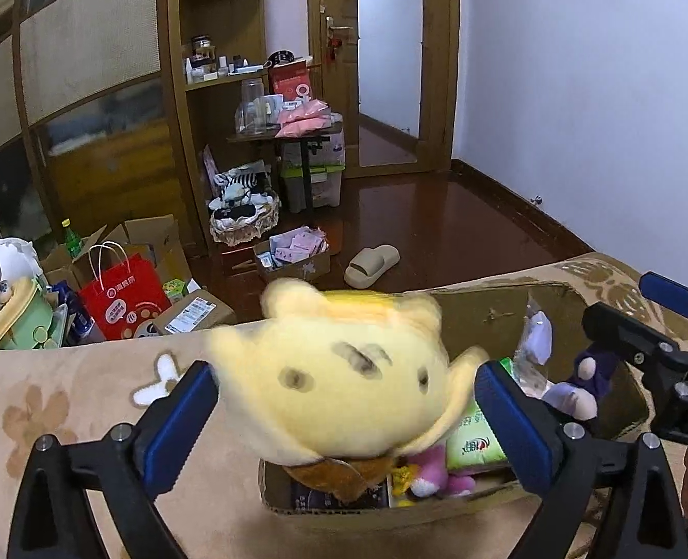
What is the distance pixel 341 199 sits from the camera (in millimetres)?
1668

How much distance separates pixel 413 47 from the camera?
1.48 meters

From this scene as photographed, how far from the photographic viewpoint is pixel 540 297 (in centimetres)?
23.6

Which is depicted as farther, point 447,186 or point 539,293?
point 447,186

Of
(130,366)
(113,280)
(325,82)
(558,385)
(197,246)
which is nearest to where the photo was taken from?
(558,385)

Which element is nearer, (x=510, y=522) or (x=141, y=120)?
(x=510, y=522)

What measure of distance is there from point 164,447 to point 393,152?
6.764ft

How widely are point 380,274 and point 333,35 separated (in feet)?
4.29

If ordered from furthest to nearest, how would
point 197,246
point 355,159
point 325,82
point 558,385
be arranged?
point 355,159 → point 325,82 → point 197,246 → point 558,385

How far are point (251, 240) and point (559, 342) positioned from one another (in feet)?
3.44

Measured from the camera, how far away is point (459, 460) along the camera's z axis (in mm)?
172

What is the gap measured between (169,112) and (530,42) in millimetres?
1648

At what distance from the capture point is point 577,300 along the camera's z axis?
215mm

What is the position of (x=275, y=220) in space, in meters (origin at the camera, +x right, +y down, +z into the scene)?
(-0.263, -0.224, 1.185)

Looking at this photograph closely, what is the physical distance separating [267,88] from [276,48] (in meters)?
0.32

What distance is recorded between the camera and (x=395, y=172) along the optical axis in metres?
1.96

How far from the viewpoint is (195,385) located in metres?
0.09

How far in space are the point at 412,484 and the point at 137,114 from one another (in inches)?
52.68

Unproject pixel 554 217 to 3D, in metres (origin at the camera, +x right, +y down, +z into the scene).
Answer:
(1.037, -0.301, 1.299)

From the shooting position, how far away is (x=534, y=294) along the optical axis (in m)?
0.23

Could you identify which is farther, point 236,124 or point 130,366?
point 236,124

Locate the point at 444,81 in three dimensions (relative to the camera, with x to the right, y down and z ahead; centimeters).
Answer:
(62.1, -122.7, 162.0)

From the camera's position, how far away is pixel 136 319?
2.501ft
